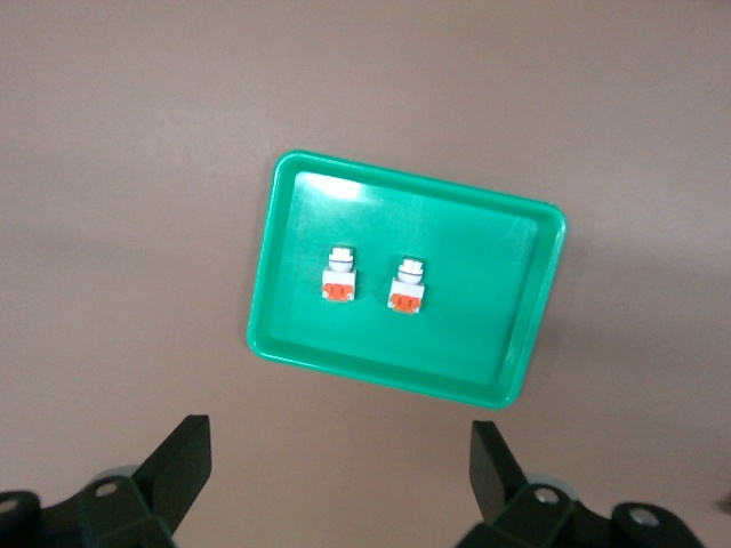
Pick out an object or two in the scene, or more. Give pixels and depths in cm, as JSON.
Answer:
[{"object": "green tray", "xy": [343, 193], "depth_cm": 52.5}]

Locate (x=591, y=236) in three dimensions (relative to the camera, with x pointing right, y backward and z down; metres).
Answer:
(0.263, -0.522, -0.050)

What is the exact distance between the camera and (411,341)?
55.5 cm

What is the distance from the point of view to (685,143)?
0.497m

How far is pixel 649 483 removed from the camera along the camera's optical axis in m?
0.576

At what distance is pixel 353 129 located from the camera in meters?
0.510

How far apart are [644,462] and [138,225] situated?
71.2 centimetres

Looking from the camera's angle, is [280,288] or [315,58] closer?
[315,58]

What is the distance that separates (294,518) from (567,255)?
1.647 feet

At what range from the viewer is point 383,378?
54.2cm

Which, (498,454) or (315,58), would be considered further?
(315,58)

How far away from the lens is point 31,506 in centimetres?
9.8

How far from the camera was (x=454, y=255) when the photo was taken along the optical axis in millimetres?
532

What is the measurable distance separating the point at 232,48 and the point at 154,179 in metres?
0.178

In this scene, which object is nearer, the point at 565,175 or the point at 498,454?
the point at 498,454

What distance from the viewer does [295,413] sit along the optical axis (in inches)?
22.78

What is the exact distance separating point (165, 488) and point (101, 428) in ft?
1.922

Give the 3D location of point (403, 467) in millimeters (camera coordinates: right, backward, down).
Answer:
(46, -586, 251)
